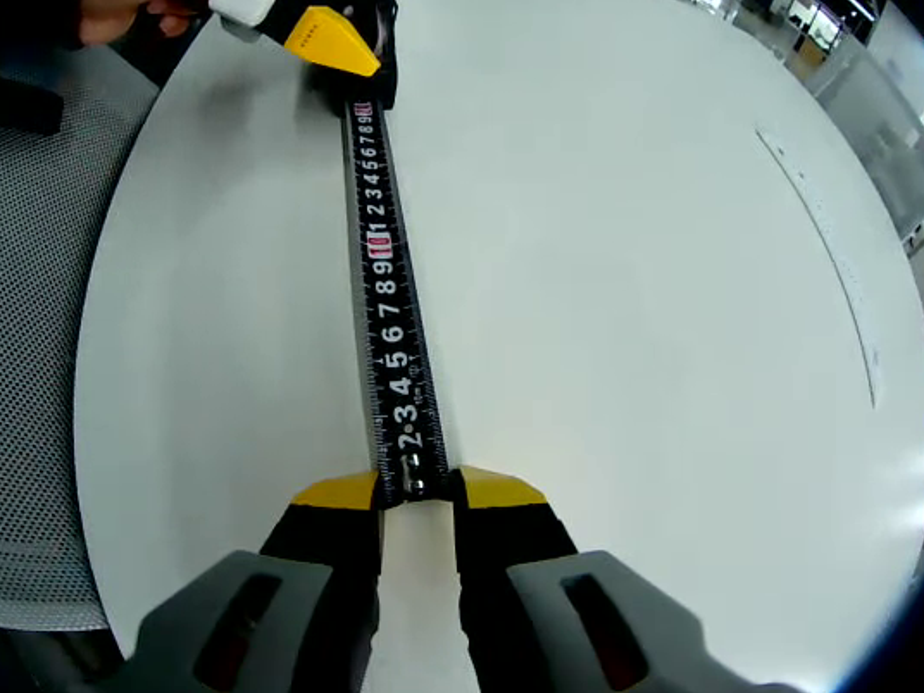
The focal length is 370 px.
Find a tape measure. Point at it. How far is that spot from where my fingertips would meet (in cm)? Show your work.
Where the fingertips would meet: pixel (419, 467), depth ≈ 12.5 cm
Tape measure: pixel (407, 437), depth ≈ 11.8 cm
Forward = object depth - fingertip depth = 11.8 - 12.5 = -0.7 cm
Right of the fingertips ≈ -0.4 cm
Down from the fingertips ≈ -1.5 cm
Straight-line distance = √(forward² + right² + down²) = √((-0.7)² + (-0.4)² + (-1.5)²) = 1.7 cm
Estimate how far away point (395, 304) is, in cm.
13.6
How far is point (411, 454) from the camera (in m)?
0.115
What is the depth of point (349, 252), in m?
0.167
